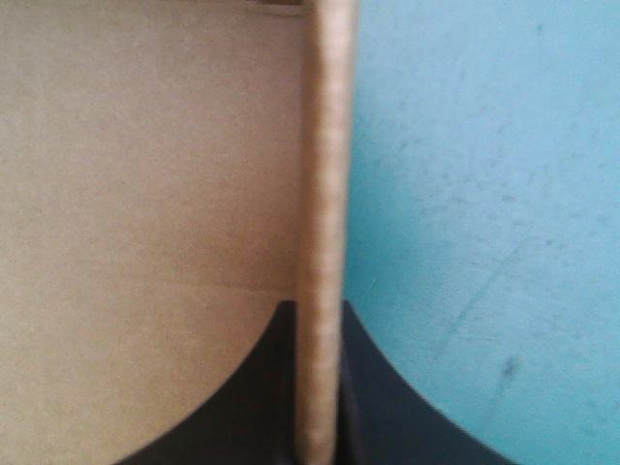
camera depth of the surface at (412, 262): 21.8 centimetres
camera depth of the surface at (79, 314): 19.0 centimetres
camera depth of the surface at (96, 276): 18.7 centimetres
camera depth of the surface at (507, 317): 21.7 centimetres
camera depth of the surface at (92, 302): 18.9 centimetres
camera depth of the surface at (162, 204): 18.1 centimetres
